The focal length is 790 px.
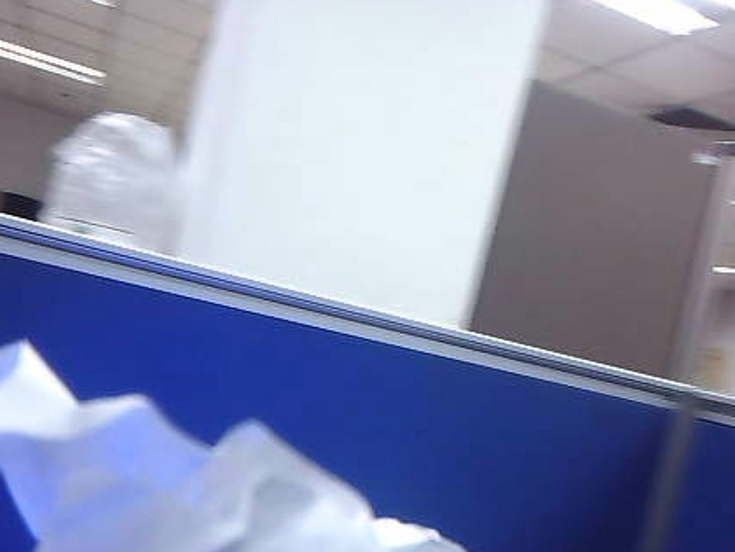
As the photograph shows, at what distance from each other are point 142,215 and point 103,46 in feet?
10.886

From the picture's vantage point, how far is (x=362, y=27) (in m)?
1.471

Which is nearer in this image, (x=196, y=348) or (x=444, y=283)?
(x=196, y=348)

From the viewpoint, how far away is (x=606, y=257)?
5.122ft

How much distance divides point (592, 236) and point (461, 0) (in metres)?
0.505

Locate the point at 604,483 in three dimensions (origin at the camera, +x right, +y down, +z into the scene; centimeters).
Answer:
(18.7, 16.3, 62.4)

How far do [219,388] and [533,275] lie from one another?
112.7 cm

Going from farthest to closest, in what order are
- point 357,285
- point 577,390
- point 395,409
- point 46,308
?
point 357,285 > point 577,390 > point 395,409 > point 46,308

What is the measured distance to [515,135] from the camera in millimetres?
1536

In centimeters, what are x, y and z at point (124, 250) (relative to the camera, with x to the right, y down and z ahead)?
(-14.4, -1.5, 46.8)

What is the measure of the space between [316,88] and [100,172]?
0.466 metres

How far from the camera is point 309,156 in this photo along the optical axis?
4.746ft

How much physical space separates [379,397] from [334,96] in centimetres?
100.5

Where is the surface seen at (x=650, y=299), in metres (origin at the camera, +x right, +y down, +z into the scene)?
(0.549, 0.047, 1.569)

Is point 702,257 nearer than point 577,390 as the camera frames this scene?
No

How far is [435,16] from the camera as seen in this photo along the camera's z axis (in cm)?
149.8

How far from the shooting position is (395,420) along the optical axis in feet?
1.792

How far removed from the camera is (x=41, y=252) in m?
0.446

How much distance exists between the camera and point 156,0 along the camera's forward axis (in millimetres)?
3802

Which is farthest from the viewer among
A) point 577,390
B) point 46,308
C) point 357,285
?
point 357,285

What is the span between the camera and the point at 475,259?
150.9 cm

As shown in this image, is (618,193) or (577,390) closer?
(577,390)

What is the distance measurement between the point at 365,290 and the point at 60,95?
11.934 ft
